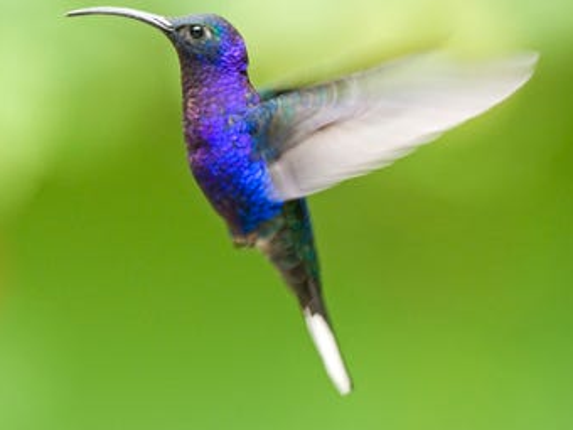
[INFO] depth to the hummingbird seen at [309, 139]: 56 centimeters.
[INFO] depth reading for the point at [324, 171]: 54 centimeters.
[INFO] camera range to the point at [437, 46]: 52 centimeters.
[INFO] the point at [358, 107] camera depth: 54 centimeters.
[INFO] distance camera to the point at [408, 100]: 53 centimeters.
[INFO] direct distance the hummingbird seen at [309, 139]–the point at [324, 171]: 2 centimeters.
